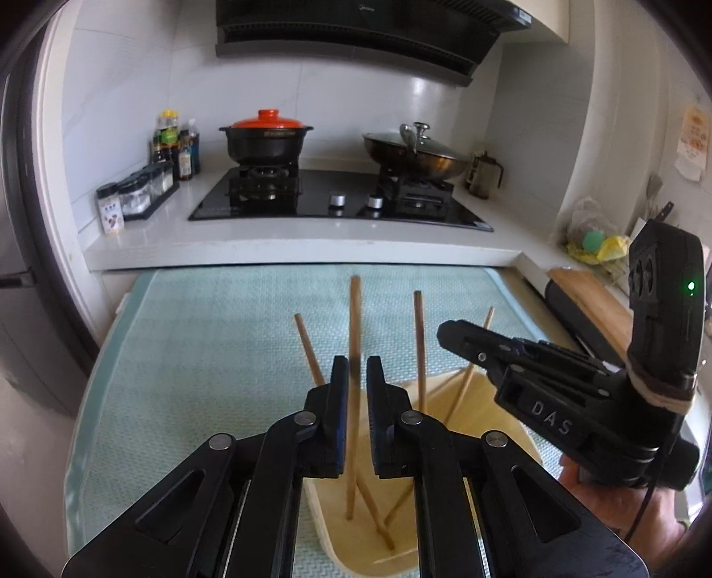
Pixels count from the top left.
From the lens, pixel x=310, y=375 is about 13.0 inches away.
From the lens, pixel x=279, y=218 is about 21.0 inches away.
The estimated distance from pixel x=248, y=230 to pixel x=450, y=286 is 15.9 inches.
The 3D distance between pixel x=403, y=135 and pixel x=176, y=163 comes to 28.0 inches.
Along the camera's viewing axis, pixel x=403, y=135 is 17.0 inches out.
